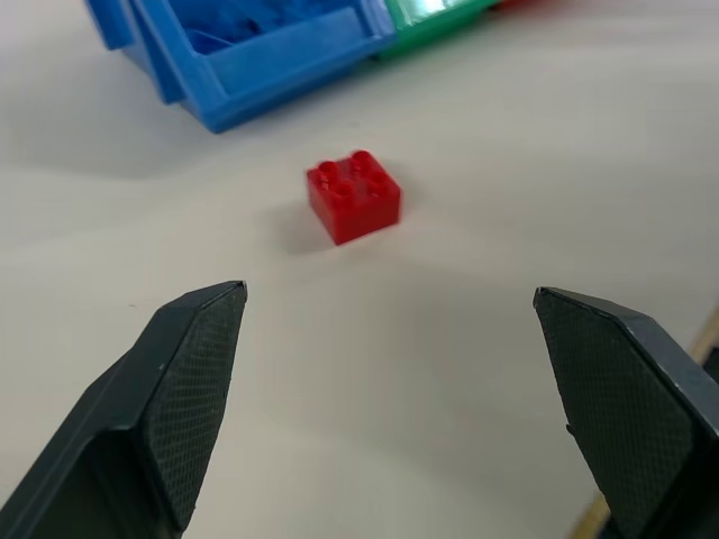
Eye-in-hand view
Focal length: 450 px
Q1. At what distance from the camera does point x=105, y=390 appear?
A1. Roughly 6.0 cm from the viewpoint.

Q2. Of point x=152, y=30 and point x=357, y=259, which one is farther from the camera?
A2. Looks like point x=152, y=30.

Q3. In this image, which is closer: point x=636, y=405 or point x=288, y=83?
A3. I'd say point x=636, y=405.

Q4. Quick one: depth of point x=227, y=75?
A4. Roughly 21.4 cm.

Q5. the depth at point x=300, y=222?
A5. 19.9 cm.

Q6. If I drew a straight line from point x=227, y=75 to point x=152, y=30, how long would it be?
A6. They're about 5.1 cm apart.

